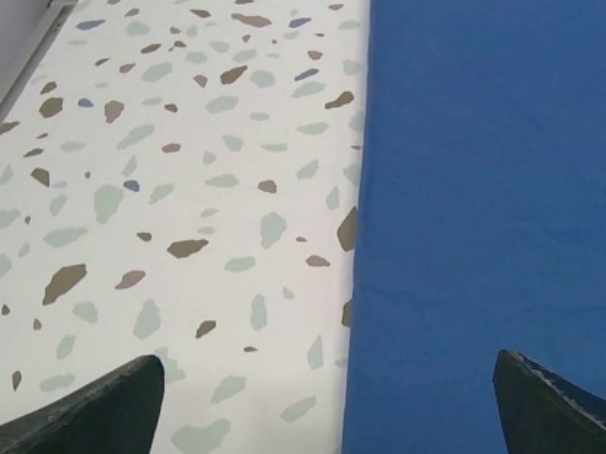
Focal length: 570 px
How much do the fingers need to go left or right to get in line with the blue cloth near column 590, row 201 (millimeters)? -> 117 millimeters right.
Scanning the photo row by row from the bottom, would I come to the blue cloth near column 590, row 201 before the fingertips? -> No.
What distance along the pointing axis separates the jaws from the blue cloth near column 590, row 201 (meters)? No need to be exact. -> 0.12 meters.
